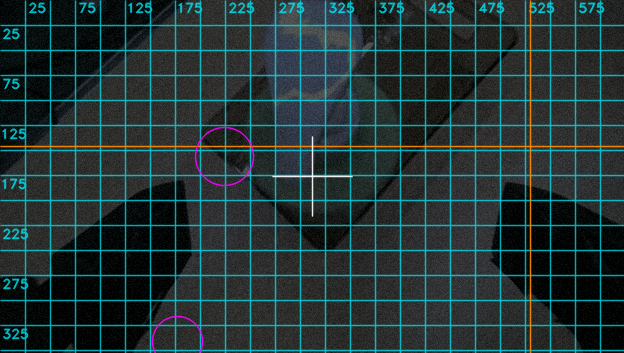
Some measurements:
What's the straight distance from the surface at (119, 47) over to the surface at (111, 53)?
Approximately 3.7 centimeters.

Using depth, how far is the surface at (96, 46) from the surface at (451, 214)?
Approximately 130.0 centimeters.

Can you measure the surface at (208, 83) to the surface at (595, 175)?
Approximately 43.4 centimeters.

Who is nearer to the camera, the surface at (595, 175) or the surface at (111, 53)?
The surface at (595, 175).

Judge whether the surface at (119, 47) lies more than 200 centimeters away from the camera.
No.

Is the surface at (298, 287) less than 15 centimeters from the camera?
No.

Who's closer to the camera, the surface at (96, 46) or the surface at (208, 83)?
The surface at (208, 83).

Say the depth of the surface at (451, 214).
Approximately 33.0 centimeters.

